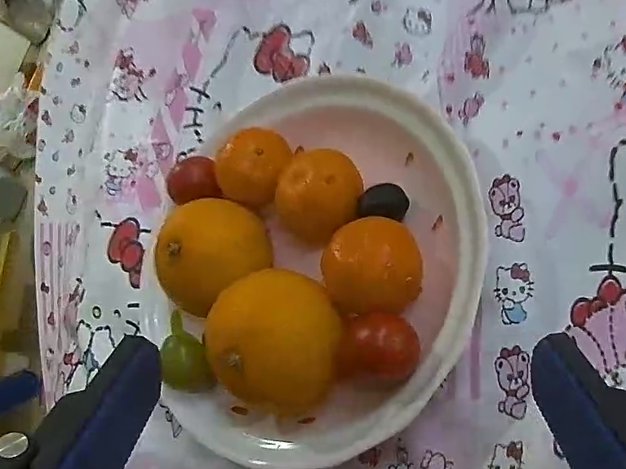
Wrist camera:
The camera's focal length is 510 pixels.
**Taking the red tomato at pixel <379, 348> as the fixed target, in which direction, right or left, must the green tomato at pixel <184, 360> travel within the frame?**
right

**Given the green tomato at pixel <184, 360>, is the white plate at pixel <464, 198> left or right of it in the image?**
right

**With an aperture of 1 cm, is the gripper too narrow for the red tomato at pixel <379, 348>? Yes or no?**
yes

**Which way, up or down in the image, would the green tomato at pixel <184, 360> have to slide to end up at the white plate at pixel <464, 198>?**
up

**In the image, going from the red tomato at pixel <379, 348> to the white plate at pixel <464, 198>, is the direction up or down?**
up

